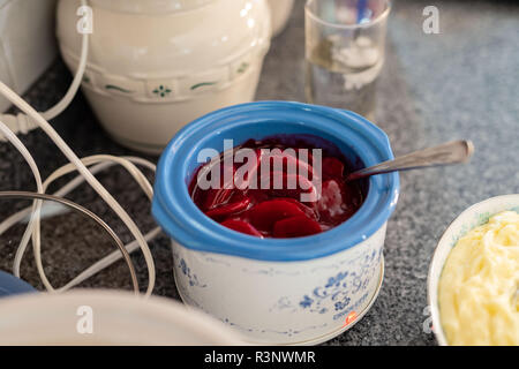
Question: width check, the white ceramic crock pot seen at column 277, row 265 vs 18 inches: is it wider
Answer yes or no.
Answer: no

Question: What distance separates the blue rim of crock pot seen at column 270, row 249 from the camera? Reply in plain English.
Answer: Estimated at 27.2 inches.

Question: The blue rim of crock pot seen at column 270, row 249 — how long is it? Reply in plain English.
Answer: I'd put the blue rim of crock pot seen at column 270, row 249 at 7.4 inches.

Question: Estimate how far from the lens the red beet slice seen at column 272, row 213 is. Reply in plain English.
Answer: Around 29.7 inches.

